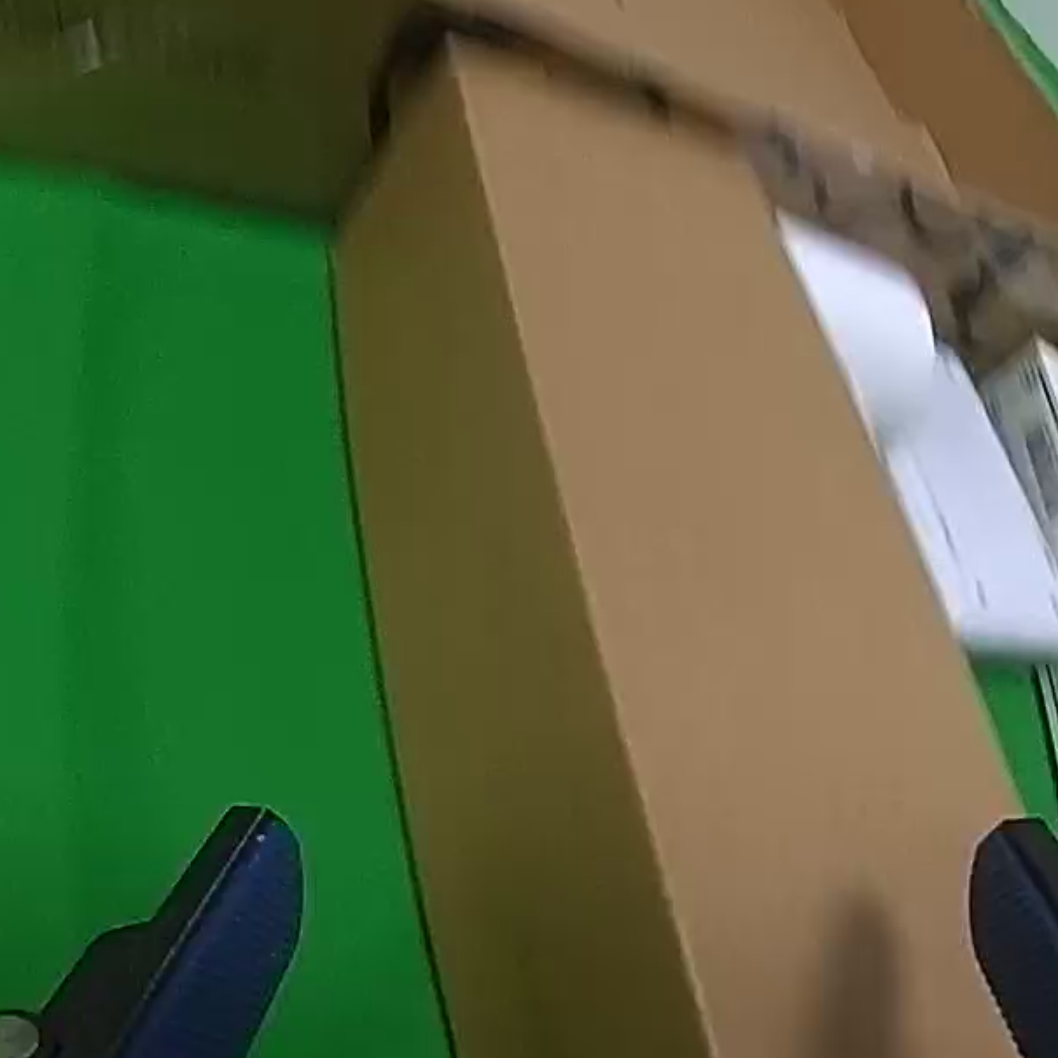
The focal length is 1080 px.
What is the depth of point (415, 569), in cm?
17.5
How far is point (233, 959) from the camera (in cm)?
9.2
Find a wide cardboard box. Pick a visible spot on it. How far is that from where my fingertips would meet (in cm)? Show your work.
Where the fingertips would meet: at (638, 812), depth ≈ 13.1 cm
Wide cardboard box: at (707, 786), depth ≈ 13.3 cm
Forward = object depth − fingertip depth = 13.3 − 13.1 = 0.2 cm
Right of the fingertips ≈ 0.9 cm
Down from the fingertips ≈ -0.3 cm
Distance = √(forward² + right² + down²) = √(0.2² + 0.9² + (-0.3)²) = 1.0 cm
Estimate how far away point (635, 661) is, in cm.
13.8
